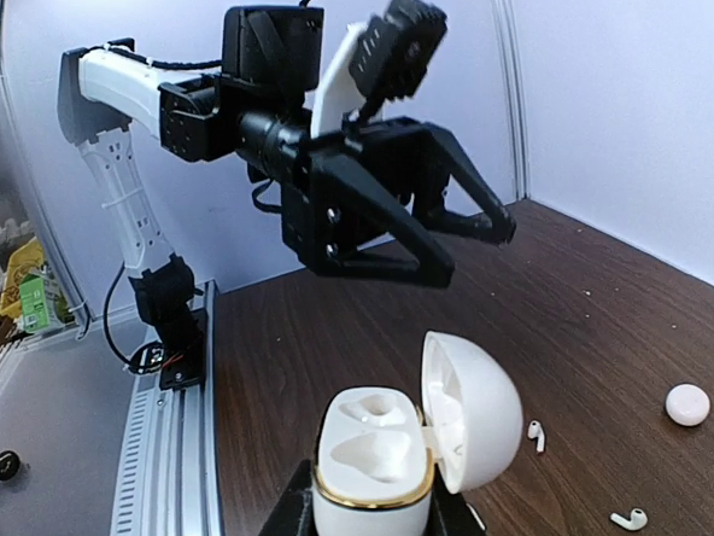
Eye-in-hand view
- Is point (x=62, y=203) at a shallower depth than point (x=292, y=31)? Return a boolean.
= false
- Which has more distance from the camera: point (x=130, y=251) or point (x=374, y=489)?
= point (x=130, y=251)
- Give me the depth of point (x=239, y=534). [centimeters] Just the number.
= 30.9
